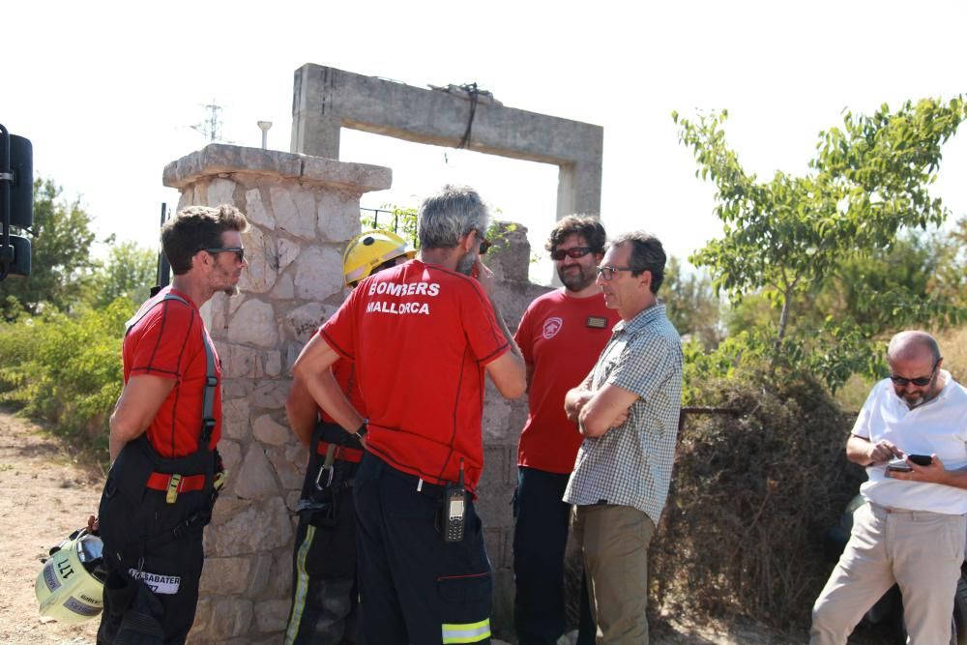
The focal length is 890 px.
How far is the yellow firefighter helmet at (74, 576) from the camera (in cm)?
335.4
